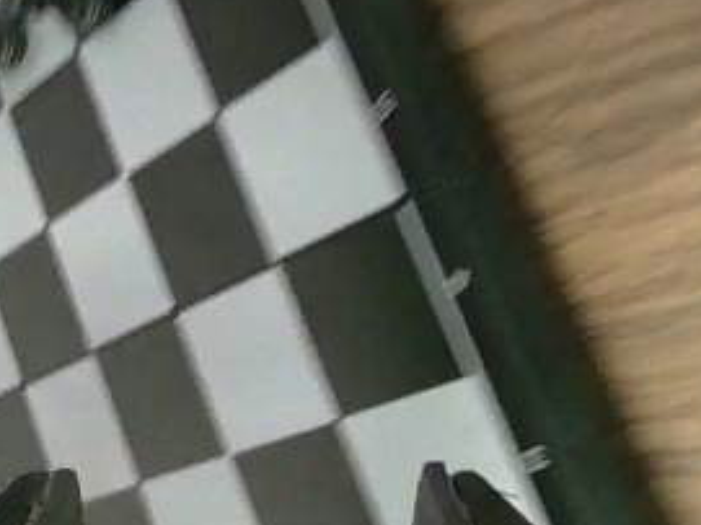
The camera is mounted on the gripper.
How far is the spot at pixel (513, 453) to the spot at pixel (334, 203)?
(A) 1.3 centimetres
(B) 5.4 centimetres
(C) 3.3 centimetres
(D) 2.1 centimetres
B

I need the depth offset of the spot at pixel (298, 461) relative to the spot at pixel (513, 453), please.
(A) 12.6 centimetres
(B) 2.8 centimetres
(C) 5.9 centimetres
B

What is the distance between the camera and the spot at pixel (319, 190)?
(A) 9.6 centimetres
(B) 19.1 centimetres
B

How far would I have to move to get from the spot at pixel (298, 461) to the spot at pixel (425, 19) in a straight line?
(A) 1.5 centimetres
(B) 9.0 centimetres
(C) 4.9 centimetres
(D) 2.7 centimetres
B

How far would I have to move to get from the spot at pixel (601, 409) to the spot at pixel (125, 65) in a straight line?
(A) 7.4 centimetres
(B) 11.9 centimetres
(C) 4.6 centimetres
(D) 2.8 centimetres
B

